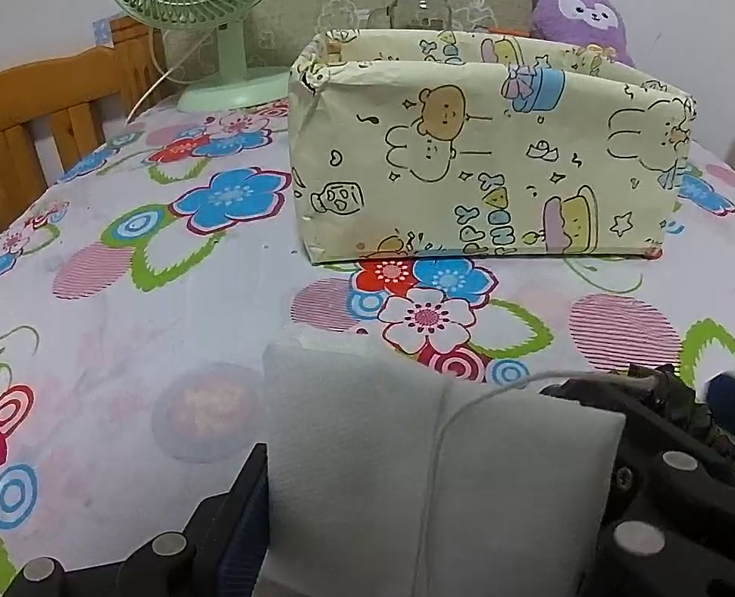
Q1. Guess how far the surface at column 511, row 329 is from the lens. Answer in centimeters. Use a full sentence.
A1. The surface at column 511, row 329 has a depth from the camera of 19.1 cm.

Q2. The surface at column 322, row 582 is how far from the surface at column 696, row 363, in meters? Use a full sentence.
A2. The surface at column 696, row 363 and the surface at column 322, row 582 sit about 0.180 m from each other.

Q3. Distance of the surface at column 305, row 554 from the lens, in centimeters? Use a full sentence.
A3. The surface at column 305, row 554 has a depth from the camera of 9.1 cm.

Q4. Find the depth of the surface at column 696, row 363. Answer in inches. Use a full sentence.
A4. In this image, the depth of the surface at column 696, row 363 is roughly 6.7 in.

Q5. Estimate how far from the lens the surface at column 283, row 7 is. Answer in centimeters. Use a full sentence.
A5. The camera is separated from the surface at column 283, row 7 by 58.1 cm.

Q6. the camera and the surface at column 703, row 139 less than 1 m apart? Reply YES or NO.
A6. YES

